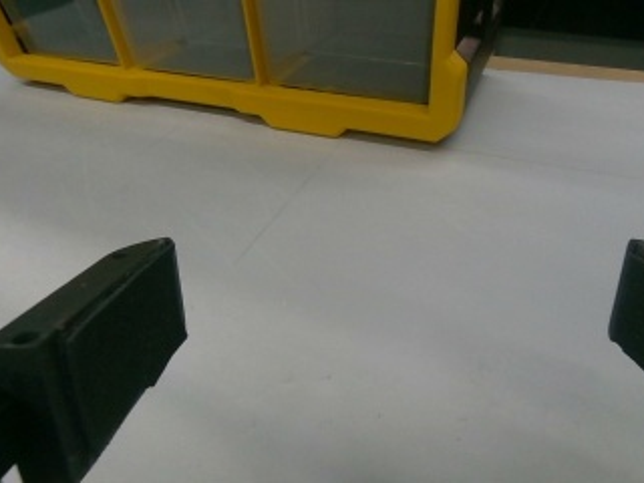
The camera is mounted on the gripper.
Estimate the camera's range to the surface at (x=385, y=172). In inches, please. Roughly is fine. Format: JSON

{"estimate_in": 10}

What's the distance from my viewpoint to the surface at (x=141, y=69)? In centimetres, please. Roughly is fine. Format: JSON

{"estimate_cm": 34}

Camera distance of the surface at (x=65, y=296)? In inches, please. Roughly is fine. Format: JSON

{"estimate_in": 3}

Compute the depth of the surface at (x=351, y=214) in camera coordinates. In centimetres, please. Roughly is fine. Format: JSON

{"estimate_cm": 22}

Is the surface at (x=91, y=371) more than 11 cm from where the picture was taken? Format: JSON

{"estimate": false}

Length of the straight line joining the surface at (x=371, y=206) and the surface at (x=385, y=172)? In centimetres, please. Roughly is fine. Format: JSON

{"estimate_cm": 3}

